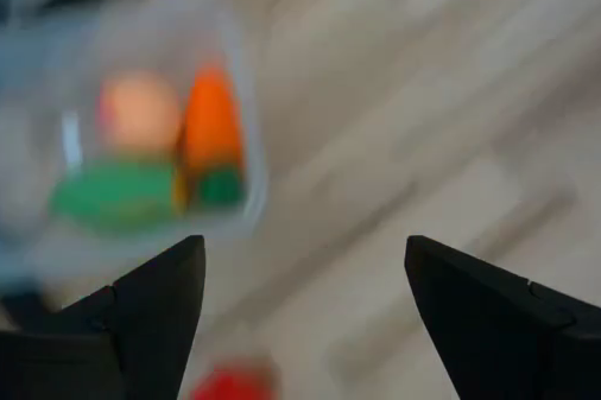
1. I need to center on the orange carrot near <212, 133>. Shift left or right? Answer in JSON.
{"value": "left"}
2. tcp to the pale ball near <138, 108> along the approach axis, how far
(in mm) Answer in JSON.
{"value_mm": 135}
3. By how much, and which way, is the pale ball near <138, 108> off to the side of the gripper (mm)? Answer in JSON. Positive means left.
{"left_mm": 91}
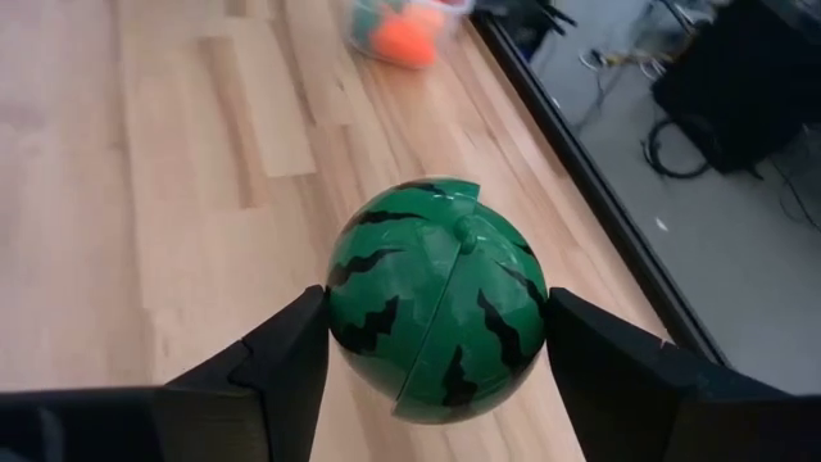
4. By how much, and which way, is the striped ball near <436, 298> off to the side of the gripper (mm)? Answer in JSON. Use signs: + is left.
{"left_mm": 4}
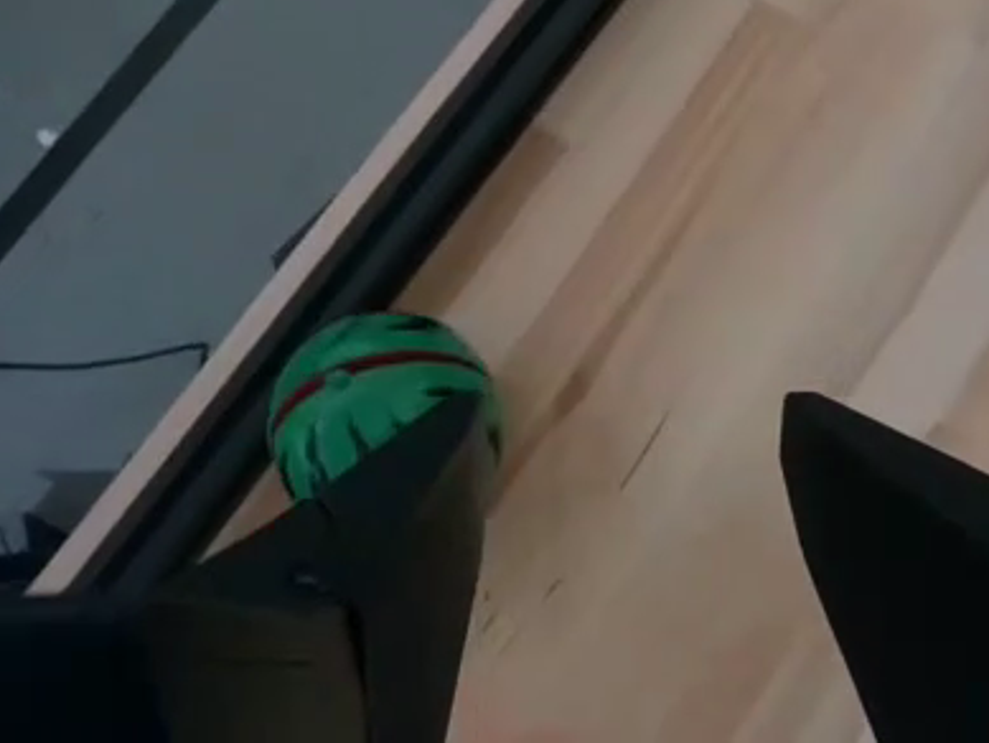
5. By how much, and which way, is the dark green striped ball near <385, 400> off to the side of the gripper (mm)? Answer in JSON. Use signs: + is left.
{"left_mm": 55}
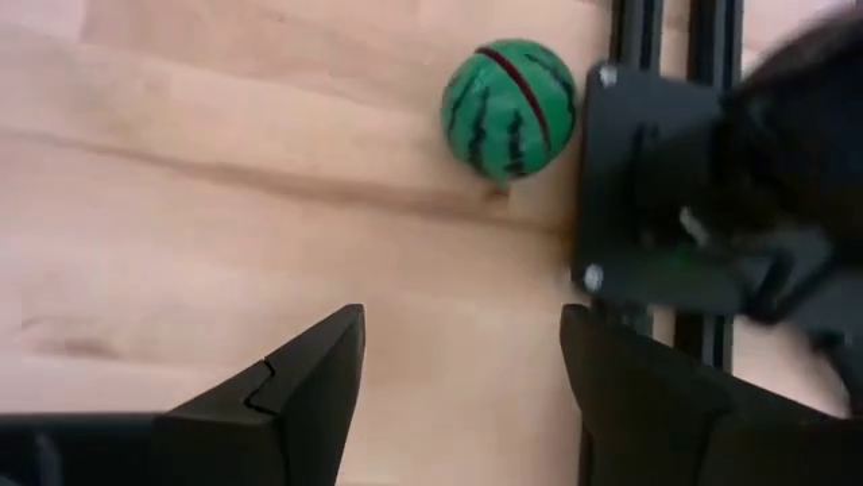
6. By how much, and which way, is the dark green striped ball near <510, 108> off to the side of the gripper (mm)? Answer in JSON. Use signs: + is left.
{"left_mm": -25}
